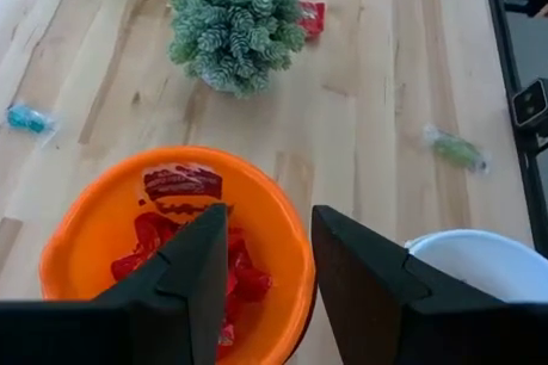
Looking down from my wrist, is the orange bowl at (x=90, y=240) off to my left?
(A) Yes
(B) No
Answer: A
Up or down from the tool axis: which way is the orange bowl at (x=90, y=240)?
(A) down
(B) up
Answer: A
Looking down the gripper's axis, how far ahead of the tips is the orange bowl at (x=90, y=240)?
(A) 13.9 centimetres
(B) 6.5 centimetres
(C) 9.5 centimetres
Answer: A
